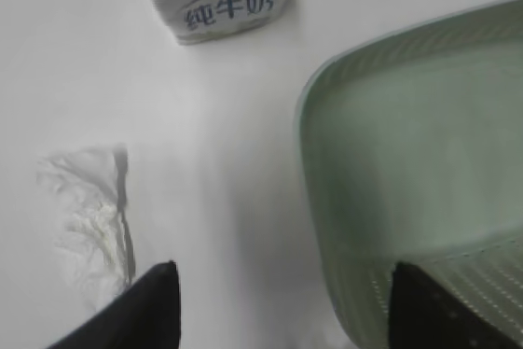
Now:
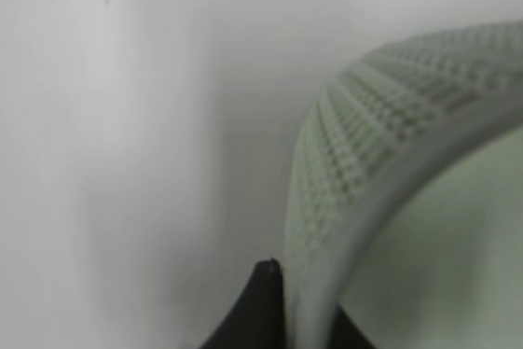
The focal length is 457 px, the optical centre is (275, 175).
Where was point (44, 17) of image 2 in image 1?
[234, 144]
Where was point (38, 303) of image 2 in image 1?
[225, 316]
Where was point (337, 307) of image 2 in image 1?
on the gripper
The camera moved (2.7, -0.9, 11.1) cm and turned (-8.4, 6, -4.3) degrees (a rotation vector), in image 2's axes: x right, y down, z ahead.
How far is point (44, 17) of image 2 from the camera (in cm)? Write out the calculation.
Same point in image 1: (234, 144)
Lens distortion: small
With the camera's turn undone = (234, 144) rotated by (8.4, -6, 4.3) degrees = (189, 70)
Disparity in x = 189 - 44 = 145 px
Pixels from centre = 189 - 275 = -86 px
Depth = (focal length * move right - pixels from centre * move ahead) / disparity = (457 * 2.7 - (-86) * 11.1) / 145 = (1233.9 - (-954.6)) / 145 = 2188.5 / 145 = 15.1 cm
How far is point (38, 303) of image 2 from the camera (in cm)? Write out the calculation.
Same point in image 1: (225, 316)
Lens distortion: small
With the camera's turn undone = (225, 316) rotated by (8.4, -6, 4.3) degrees = (170, 241)
Disparity in x = 170 - 38 = 132 px
Pixels from centre = 170 - 275 = -105 px
Depth = (focal length * move right - pixels from centre * move ahead) / disparity = (457 * 2.7 - (-105) * 11.1) / 132 = (1233.9 - (-1165.5)) / 132 = 2399.4 / 132 = 18.2 cm
